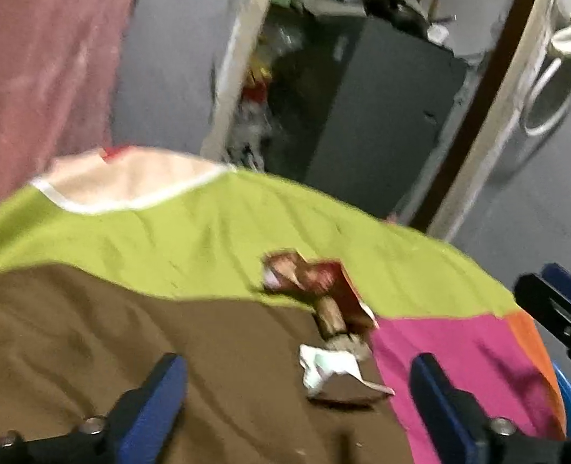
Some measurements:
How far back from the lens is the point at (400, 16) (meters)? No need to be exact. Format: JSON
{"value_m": 1.04}
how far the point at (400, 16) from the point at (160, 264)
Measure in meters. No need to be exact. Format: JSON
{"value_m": 1.32}
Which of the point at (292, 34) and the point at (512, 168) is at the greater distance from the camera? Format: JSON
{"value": "point at (292, 34)"}
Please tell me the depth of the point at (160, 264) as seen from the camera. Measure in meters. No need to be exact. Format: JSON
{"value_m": 0.21}
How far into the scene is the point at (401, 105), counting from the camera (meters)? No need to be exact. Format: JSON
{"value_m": 1.07}
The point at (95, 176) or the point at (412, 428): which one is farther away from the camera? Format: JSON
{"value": "point at (95, 176)"}
